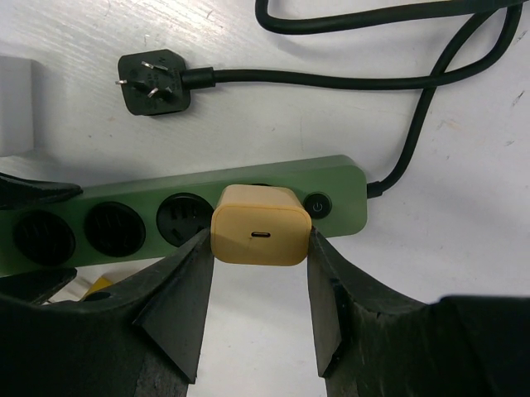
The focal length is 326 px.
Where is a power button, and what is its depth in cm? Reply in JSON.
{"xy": [316, 206], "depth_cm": 19.0}
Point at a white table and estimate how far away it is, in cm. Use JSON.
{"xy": [414, 257], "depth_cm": 24.5}
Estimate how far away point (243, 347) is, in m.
0.267
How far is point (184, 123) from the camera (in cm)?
20.8
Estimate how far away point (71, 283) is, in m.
0.242
